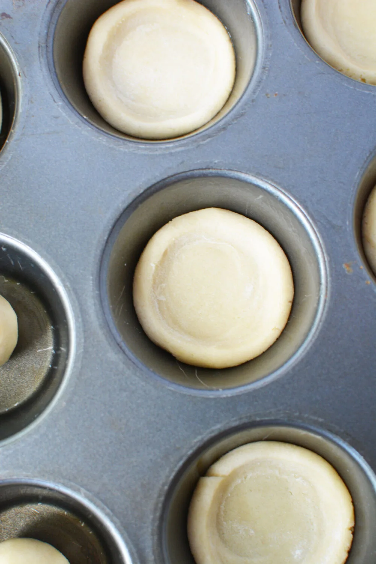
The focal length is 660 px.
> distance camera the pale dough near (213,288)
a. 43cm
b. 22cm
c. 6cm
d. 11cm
b.
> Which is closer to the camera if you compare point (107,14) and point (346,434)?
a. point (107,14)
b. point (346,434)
b.
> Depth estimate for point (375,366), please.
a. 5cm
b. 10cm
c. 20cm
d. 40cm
c.
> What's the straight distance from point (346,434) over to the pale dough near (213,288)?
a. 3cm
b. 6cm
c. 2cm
b.
